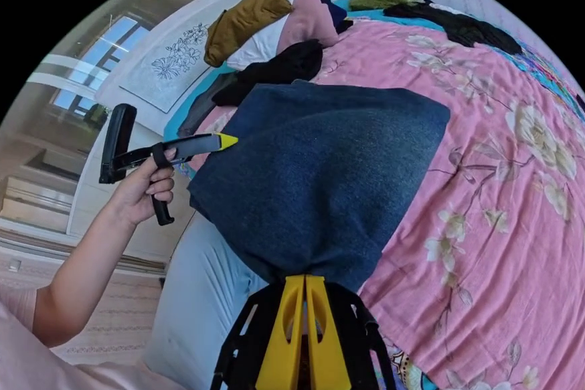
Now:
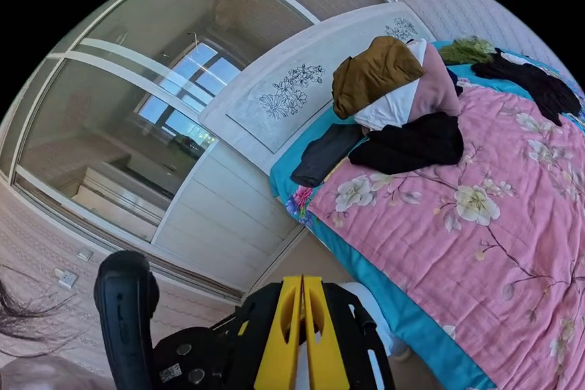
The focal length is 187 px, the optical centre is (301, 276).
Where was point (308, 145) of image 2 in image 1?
[196, 98]
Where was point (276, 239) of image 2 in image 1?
[185, 200]
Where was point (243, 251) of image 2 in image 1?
[153, 219]
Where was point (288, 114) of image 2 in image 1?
[180, 73]
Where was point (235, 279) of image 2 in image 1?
[153, 251]
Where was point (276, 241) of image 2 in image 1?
[186, 203]
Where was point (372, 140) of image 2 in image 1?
[236, 80]
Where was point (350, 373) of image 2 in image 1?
on the gripper
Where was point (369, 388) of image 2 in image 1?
on the gripper
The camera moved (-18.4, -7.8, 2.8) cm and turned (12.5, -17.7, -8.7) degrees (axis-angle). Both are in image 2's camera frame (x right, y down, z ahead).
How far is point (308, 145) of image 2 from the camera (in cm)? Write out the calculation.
In image 1: (196, 98)
Lens distortion: too large to triangulate
Depth: about 75.7 cm
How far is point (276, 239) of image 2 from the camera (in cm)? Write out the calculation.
In image 1: (185, 200)
Lens distortion: too large to triangulate
Depth: about 146.4 cm
